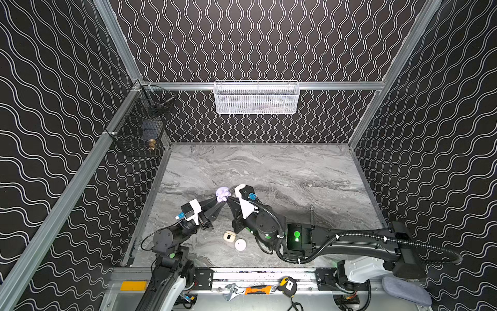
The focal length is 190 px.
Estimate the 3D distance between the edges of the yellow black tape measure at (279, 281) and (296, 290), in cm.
6.7
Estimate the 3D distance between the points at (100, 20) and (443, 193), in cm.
135.8
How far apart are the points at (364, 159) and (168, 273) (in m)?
1.133
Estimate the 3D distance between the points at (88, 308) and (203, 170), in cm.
69.5
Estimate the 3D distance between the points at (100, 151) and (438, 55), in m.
1.230
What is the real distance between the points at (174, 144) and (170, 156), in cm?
10.5
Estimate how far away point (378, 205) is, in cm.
101.6
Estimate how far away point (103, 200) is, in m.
0.730
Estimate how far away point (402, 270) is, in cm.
41.8
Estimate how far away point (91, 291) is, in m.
0.666
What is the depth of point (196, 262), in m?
0.797
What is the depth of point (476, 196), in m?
0.565
